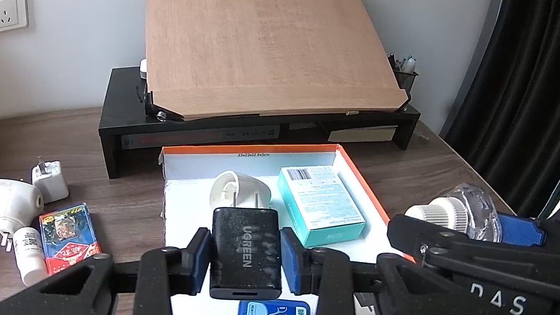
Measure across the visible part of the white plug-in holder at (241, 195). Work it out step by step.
Actual size ≈ 6.2 cm
Edge pixels: (210, 190), (269, 188)
Size in the image = √((269 − 210)² + (190 − 188)²) = 59 px
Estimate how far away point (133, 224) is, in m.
0.317
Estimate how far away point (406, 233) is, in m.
0.137
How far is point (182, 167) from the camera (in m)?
0.365
